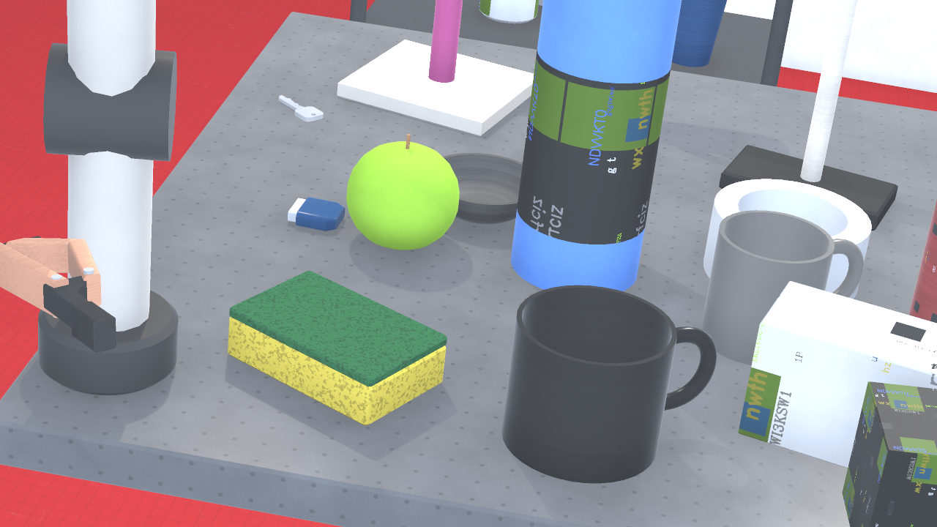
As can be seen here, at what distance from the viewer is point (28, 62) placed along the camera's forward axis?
345.5 cm

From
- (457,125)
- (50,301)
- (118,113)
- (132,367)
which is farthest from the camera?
(457,125)

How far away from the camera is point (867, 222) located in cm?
130.0

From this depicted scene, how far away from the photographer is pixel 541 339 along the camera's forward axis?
1115 mm

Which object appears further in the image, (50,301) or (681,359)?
(681,359)

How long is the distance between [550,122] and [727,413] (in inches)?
8.72

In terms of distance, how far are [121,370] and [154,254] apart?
18.2 centimetres

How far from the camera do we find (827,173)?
1449 mm

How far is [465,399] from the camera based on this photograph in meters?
1.134

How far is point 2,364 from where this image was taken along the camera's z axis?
253.3cm

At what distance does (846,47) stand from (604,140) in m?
0.270

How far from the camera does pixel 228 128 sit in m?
1.448

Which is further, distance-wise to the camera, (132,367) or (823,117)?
(823,117)

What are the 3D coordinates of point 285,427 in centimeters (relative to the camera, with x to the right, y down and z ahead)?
(-10.5, 9.5, 108.7)

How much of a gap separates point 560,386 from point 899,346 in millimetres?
203

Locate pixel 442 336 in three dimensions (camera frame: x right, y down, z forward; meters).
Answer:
(-0.016, 0.044, 1.131)

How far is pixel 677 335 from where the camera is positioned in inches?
43.01

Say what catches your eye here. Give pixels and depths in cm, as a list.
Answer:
- bowl [486, 187]: 138.5 cm
- mug [763, 278]: 117.7 cm
